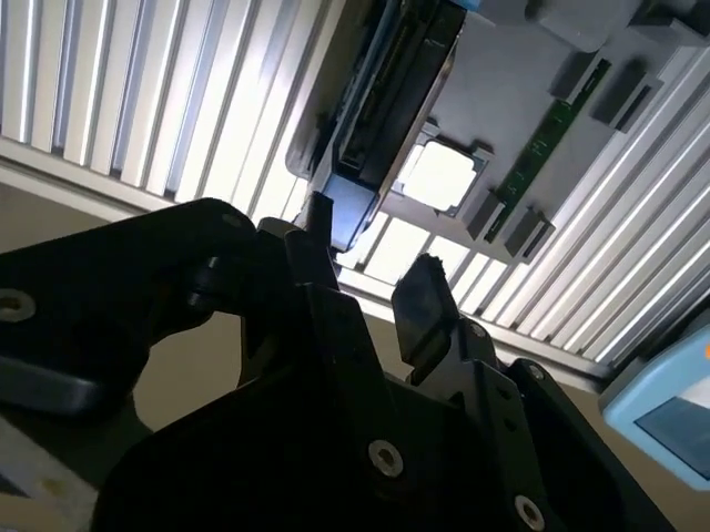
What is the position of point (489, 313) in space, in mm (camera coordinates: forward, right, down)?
(406, 126, 45)

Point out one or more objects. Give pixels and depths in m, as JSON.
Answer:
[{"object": "thin green circuit strip", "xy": [549, 126], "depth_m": 0.298}, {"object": "disk", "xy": [388, 100], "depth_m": 0.154}]

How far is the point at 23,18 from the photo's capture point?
28.0cm

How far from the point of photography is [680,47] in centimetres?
28.5

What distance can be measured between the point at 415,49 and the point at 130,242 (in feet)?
0.362

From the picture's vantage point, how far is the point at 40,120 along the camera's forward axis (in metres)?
0.314

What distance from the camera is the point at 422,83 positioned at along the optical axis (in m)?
0.151

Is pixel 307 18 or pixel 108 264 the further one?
pixel 307 18

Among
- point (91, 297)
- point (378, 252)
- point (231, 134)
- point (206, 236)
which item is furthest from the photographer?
point (378, 252)

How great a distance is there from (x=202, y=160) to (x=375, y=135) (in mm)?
211

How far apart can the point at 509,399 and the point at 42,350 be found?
0.277 feet

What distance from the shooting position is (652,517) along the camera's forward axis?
83 millimetres

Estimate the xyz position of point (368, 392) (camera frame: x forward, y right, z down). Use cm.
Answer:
(7.5, 0.3, 2.2)

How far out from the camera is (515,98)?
0.971 feet

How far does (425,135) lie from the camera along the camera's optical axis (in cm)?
30.5

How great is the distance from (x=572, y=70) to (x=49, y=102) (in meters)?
0.358

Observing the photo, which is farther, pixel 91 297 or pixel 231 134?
pixel 231 134

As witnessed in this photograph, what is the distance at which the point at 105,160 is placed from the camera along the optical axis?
0.330m
